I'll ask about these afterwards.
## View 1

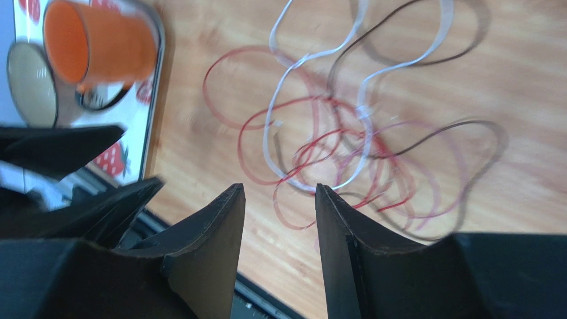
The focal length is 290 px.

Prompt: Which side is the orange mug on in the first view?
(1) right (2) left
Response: 2

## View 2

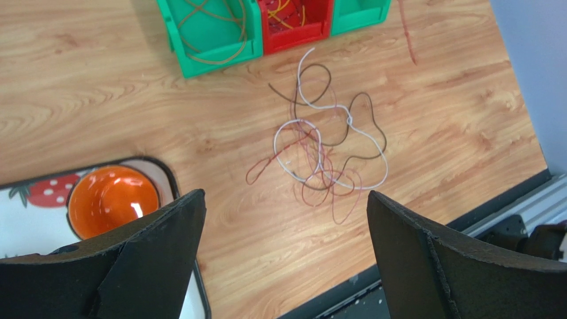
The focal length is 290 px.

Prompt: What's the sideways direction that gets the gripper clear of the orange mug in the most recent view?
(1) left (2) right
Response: 2

